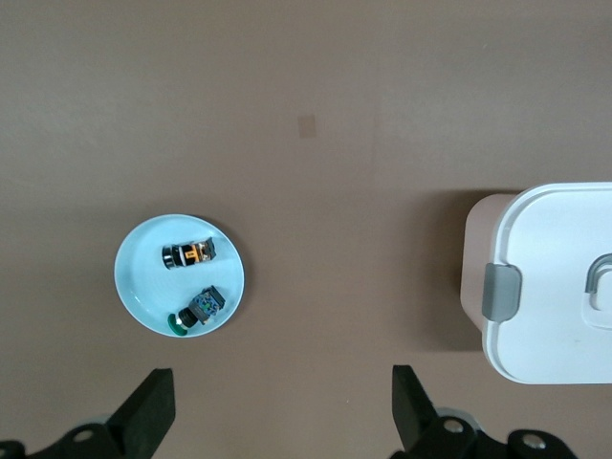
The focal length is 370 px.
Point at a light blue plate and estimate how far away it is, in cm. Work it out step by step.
Pixel: (139, 277)
Edges: (114, 276), (244, 276)
Span in pixels = 244 − 114 = 130 px
Real span ≈ 18.7 cm
Depth = focal length × real span ÷ span in pixels = 370 × 18.7 ÷ 130 = 53.2 cm
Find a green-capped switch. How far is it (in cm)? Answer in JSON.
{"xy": [196, 310], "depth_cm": 52.3}
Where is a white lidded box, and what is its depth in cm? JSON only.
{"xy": [555, 281], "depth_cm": 40.4}
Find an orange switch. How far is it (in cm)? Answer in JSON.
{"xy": [189, 254], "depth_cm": 50.5}
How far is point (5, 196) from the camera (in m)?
0.518
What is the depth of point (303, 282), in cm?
55.3
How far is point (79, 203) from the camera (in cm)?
52.2
